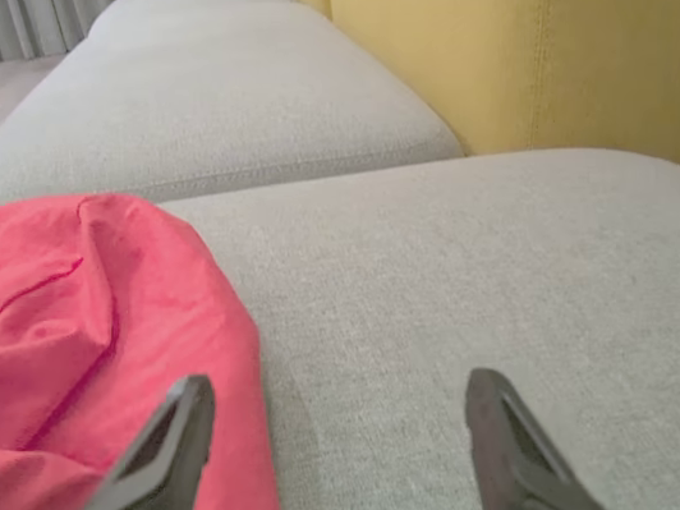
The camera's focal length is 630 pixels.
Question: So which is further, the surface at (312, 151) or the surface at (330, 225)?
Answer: the surface at (312, 151)

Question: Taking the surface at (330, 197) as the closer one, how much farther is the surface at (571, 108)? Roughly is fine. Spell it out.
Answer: sixteen centimetres

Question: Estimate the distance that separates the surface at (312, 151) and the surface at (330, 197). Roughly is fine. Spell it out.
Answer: twenty-one centimetres

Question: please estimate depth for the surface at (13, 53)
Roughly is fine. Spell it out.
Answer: three hundred thirty-eight centimetres

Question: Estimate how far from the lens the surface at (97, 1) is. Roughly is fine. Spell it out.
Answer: three hundred thirty-six centimetres

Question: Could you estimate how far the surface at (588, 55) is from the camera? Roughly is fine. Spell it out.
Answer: fifty-nine centimetres

